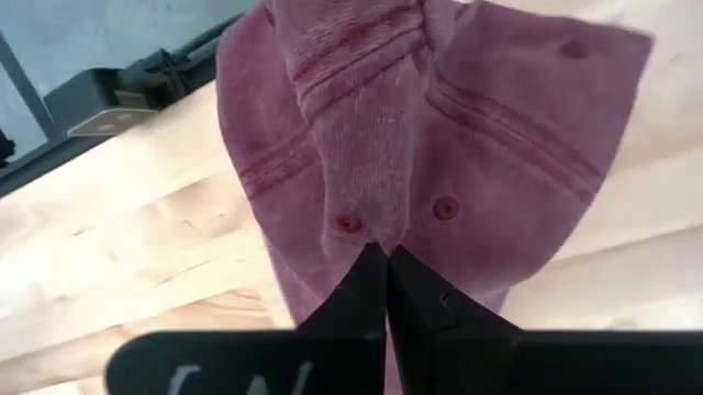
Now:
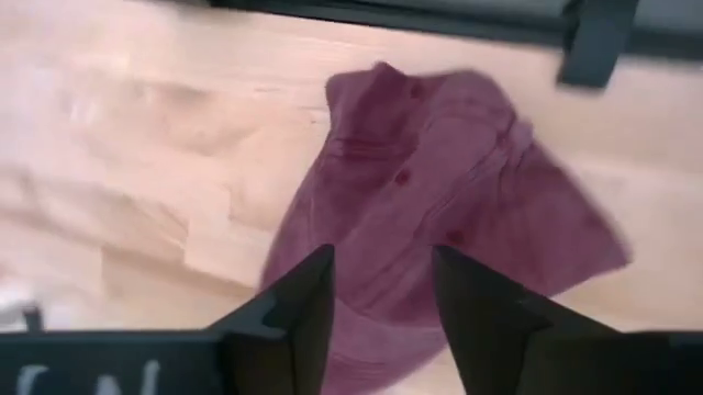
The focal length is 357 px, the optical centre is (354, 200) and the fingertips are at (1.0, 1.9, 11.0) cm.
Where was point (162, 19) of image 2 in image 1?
[135, 141]
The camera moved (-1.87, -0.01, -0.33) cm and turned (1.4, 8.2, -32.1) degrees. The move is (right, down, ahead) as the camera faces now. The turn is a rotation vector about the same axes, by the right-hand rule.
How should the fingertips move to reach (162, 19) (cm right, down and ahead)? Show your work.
Match in image 1: (135, 141)
Lens distortion: small
Corrected for the turn = (135, 141) rotated by (-1.4, -8.2, 32.1) degrees = (134, 13)
Disparity in x = 134 - 162 = -28 px
Pixels from centre = 134 - 354 = -220 px
Depth = (focal length * move right - pixels from centre * move ahead) / disparity = (357 * (-1.87) - (-220) * (-0.33)) / (-28) = (-667.59 - 72.6) / (-28) = -740.19 / (-28) = 26.4 cm
Right of the camera: about -14.4 cm
Down from the camera: about -13.6 cm
From the fingertips = (right, down, depth) - fingertips = (-14.4, -13.6, 26.4) - (1.0, 1.9, 11.0) = (-15.4, -15.5, 15.4) cm
Between the fingers? no
